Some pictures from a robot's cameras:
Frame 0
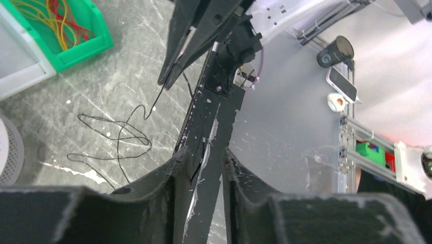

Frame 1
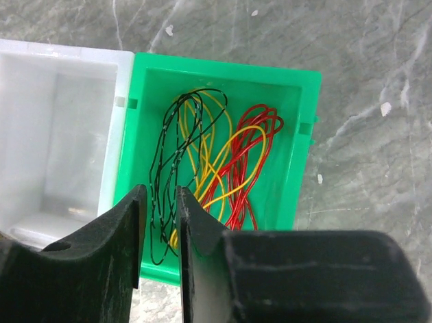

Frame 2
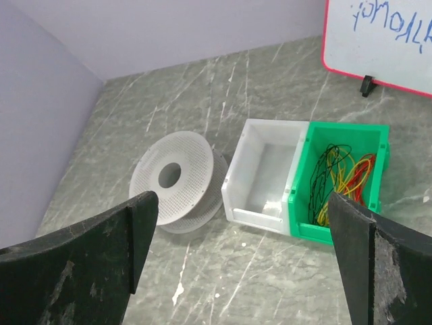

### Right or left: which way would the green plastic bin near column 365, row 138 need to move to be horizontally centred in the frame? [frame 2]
Left.

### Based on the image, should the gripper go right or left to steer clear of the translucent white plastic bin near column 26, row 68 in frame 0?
Right.

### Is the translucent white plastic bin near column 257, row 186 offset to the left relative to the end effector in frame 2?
No.

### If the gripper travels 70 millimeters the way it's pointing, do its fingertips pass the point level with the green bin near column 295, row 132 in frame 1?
Yes.

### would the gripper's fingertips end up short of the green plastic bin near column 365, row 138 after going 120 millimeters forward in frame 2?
Yes.

